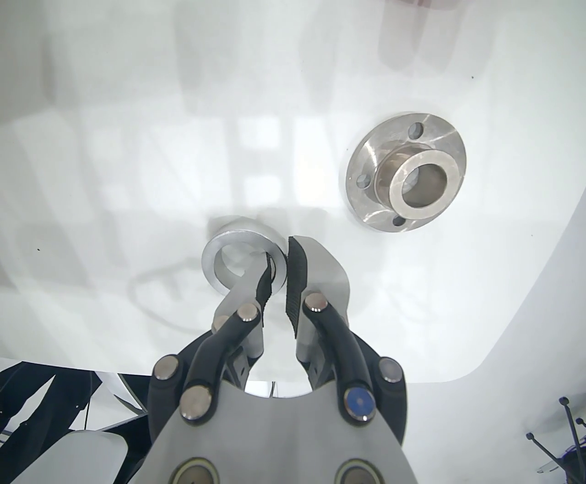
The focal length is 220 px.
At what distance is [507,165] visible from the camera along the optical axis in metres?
0.11

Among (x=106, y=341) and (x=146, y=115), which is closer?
(x=146, y=115)

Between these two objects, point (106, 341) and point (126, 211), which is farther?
point (106, 341)

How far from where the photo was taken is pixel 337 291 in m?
0.09

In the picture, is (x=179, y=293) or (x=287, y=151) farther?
(x=179, y=293)

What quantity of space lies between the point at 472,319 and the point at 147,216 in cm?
23.4

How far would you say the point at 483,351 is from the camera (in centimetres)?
17.5

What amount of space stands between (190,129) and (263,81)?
0.04 meters

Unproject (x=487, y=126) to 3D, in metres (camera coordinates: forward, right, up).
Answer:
(0.102, 0.099, 0.057)

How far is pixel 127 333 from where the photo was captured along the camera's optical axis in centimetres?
18.1

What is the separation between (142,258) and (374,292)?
0.16 meters

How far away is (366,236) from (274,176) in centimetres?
6.4

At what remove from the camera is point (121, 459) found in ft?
1.17

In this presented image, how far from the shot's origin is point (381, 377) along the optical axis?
0.06 m

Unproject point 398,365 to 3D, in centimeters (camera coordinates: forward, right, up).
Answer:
(6.8, 3.4, -3.8)

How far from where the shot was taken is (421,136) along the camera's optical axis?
3.91 inches

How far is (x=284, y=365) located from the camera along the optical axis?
19.2 centimetres
